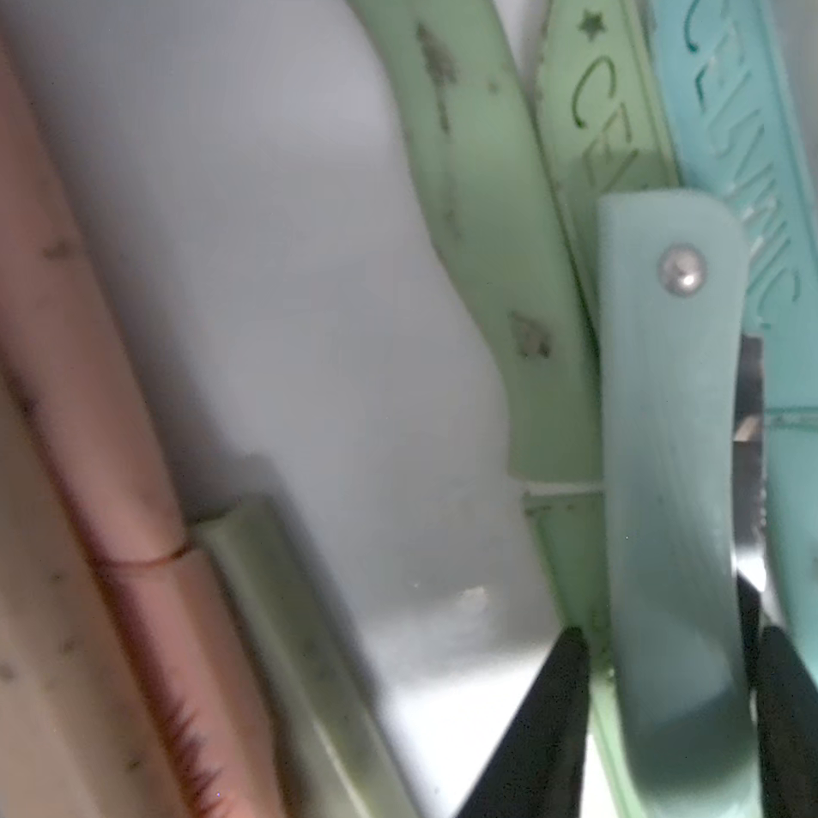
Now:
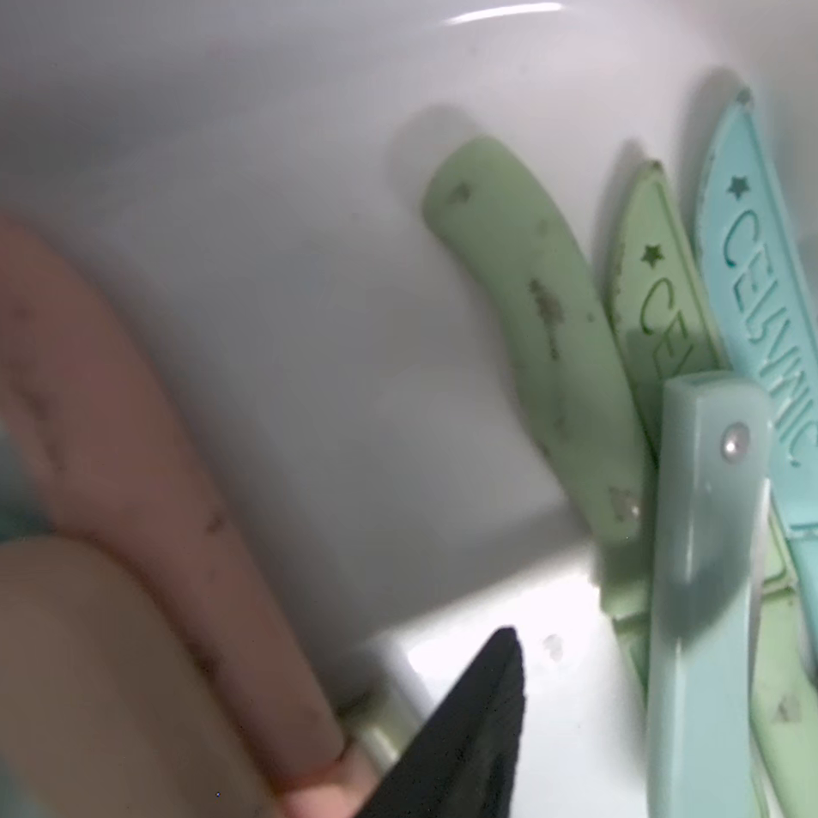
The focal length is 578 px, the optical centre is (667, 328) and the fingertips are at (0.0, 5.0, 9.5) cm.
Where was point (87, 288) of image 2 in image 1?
out of view
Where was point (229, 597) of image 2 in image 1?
[59, 334]
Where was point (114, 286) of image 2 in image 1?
out of view
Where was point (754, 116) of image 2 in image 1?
out of view
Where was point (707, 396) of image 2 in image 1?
[639, 204]
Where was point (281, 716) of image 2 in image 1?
[110, 482]
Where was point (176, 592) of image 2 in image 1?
[3, 314]
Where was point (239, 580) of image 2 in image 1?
[71, 317]
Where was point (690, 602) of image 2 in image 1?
[629, 470]
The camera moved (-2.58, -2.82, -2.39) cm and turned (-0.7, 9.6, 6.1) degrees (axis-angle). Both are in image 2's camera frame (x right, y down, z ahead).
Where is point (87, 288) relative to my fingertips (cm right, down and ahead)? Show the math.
Same point in image 1: out of view, so can't triangulate
Estimated depth ~ 7.8 cm
Right of the camera = (x - centre x) * depth / focal length = (87 - 667) * 7.8 / 578 = -7.8 cm
Down from the camera = (y - centre y) * depth / focal length = (288 - 328) * 7.8 / 578 = -0.5 cm
Offset = (right, down, depth) - fingertips = (-7.8, -0.5, 7.8) - (0.0, 5.0, 9.5) = (-7.8, -5.5, -1.7) cm
Between the fingers? no
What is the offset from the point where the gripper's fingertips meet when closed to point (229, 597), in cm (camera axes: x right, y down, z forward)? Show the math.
Same point in image 1: (59, 334)
Lens distortion: small
Without the rotation = (59, 334) rotated by (0.7, -9.6, -6.1) degrees = (-185, 413)
Disparity in x = -185 - 229 = -414 px
Pixels from centre = -185 - 667 = -852 px
Depth = (focal length * move right - pixels from centre * move ahead) / disparity = (578 * (-2.58) - (-852) * (-2.39)) / (-414) = (-1491.24 - 2036.28) / (-414) = -3527.52 / (-414) = 8.5 cm
Right of the camera ~ -6.5 cm
Down from the camera ~ 3.7 cm
Offset = (right, down, depth) - fingertips = (-6.5, 3.7, 8.5) - (0.0, 5.0, 9.5) = (-6.5, -1.3, -1.0) cm
Between the fingers? no
